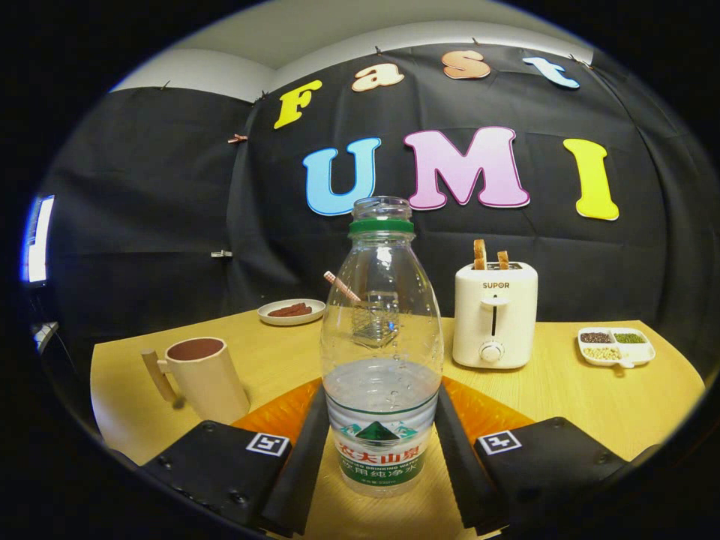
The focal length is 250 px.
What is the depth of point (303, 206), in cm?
82.3
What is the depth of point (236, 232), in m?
0.976
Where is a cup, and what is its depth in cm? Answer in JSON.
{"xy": [199, 364], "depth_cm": 17.9}
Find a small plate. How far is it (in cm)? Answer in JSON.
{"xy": [282, 321], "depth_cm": 56.4}
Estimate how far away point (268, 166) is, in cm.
88.4
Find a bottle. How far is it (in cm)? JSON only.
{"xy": [382, 338], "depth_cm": 10.0}
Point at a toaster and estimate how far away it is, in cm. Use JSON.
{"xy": [495, 293], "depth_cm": 29.0}
